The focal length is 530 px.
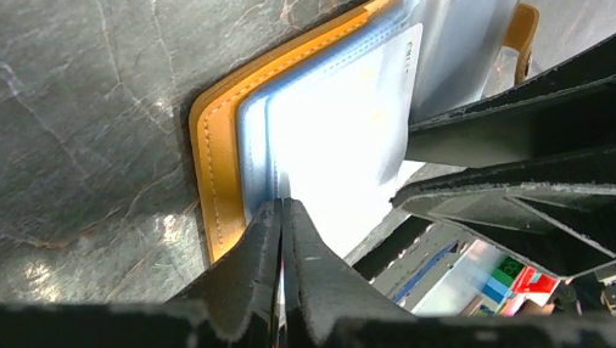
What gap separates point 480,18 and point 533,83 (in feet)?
0.096

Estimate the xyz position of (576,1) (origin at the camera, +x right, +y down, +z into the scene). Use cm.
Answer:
(17.0, -10.9, 33.3)

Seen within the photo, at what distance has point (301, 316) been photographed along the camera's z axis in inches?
2.79

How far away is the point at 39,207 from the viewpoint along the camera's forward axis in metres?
0.095

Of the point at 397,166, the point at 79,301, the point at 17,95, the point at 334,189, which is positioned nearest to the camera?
the point at 17,95

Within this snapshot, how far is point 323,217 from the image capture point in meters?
0.174

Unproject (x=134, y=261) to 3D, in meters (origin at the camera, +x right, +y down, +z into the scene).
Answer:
(-0.041, 0.021, 0.125)

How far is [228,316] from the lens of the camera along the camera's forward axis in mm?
71

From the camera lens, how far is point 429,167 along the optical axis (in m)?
0.240

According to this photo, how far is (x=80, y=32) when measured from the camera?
8.2 centimetres

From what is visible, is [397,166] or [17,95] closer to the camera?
[17,95]

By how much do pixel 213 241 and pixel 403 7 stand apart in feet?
0.274

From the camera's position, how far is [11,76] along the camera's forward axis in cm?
7.7

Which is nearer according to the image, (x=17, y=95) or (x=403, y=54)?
(x=17, y=95)

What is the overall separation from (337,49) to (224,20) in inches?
1.45

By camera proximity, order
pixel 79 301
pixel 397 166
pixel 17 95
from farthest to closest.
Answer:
pixel 397 166
pixel 79 301
pixel 17 95

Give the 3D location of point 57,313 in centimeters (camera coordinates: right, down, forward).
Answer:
(-1.6, 0.9, 3.3)

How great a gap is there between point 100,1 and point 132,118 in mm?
25

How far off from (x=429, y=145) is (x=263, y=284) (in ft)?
0.385

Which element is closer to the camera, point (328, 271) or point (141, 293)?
point (328, 271)

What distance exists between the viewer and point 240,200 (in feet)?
0.453

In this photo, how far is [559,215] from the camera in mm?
186

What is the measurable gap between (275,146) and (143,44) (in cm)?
4.8
